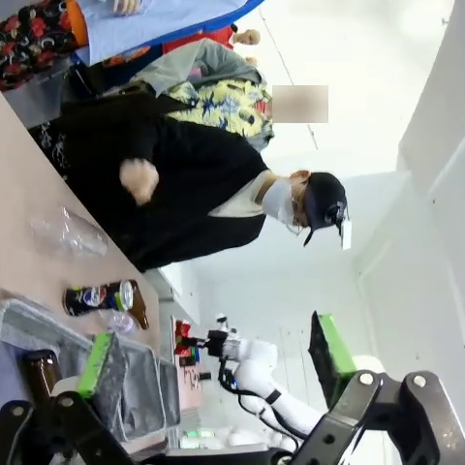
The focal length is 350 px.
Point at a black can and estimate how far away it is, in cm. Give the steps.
Location: (113, 295)
Edges: (97, 285), (100, 309)
Size in the image = sqrt((100 - 97)^2 + (309 - 285)^2) = 24 px
Real size ≈ 4.7 cm
Distance from the camera = focal length * real size / size in the image = 350 * 4.7 / 24 = 68.5 cm
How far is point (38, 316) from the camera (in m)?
0.423
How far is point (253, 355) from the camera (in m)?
1.049
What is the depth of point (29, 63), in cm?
79.1
